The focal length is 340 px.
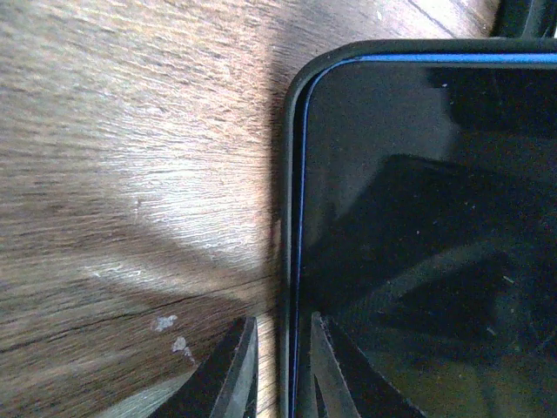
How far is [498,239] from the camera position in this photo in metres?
0.086

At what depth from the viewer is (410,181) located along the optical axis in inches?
3.32

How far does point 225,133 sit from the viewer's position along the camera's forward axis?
2.89 inches

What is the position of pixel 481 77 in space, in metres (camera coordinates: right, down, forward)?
(0.044, -0.029, 0.074)

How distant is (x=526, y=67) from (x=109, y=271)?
0.094 metres

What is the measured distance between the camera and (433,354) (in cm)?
9.9

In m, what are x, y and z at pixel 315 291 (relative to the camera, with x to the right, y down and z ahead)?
(0.009, 0.022, 0.096)

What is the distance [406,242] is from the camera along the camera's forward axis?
0.089 m

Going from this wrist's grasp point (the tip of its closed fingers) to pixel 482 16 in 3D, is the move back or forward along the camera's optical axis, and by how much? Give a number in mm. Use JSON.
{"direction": "forward", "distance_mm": 63}

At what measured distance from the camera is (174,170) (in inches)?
2.64

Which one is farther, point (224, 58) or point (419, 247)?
point (419, 247)

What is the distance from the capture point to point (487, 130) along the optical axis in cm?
7.8

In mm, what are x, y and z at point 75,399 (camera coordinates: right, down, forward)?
(-40, 36, 65)

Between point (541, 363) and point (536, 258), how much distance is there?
0.112 feet

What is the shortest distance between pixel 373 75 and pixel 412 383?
9.0 centimetres

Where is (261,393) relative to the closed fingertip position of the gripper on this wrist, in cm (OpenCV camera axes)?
(-0.7, 2.5, 1.6)

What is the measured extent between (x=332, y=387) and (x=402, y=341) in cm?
4.3

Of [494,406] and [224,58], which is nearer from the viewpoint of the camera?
[224,58]

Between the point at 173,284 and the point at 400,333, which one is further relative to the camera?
the point at 400,333

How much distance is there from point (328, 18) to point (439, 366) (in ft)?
0.335

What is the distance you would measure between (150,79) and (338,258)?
0.203 feet

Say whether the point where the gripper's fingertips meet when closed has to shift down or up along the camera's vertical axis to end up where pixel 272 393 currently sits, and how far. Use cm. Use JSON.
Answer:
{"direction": "down", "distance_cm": 2.7}

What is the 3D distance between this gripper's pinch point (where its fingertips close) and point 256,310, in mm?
11

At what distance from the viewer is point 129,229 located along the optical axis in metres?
0.064

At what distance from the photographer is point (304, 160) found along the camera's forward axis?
8.4cm
